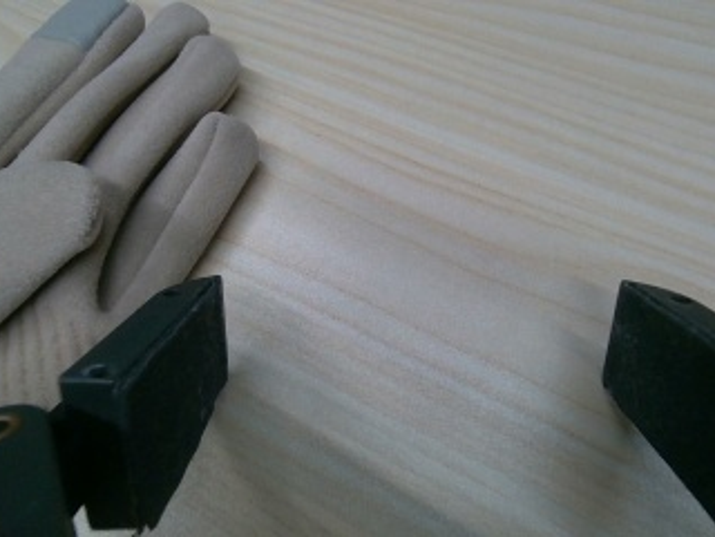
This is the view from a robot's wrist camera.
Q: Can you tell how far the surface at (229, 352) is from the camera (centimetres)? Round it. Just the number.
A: 11
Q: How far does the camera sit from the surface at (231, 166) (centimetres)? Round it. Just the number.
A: 13
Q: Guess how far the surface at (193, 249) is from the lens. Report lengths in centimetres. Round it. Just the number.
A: 12
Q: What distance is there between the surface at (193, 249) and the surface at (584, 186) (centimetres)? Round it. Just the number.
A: 10
